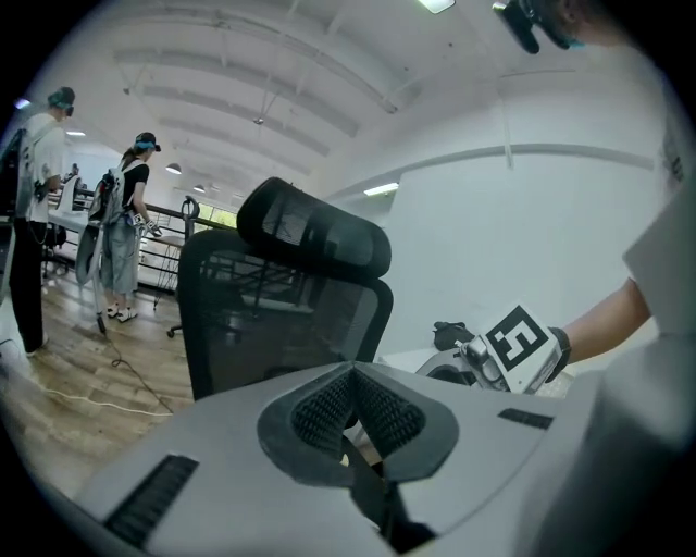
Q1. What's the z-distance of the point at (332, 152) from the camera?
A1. 3.60 m

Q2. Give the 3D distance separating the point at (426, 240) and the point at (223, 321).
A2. 1.28 m

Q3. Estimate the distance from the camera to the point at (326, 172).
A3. 3.50 m

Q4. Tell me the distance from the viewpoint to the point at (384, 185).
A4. 1.95 m

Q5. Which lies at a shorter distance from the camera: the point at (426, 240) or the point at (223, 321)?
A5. the point at (223, 321)

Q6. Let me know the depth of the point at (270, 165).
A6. 4.32 m

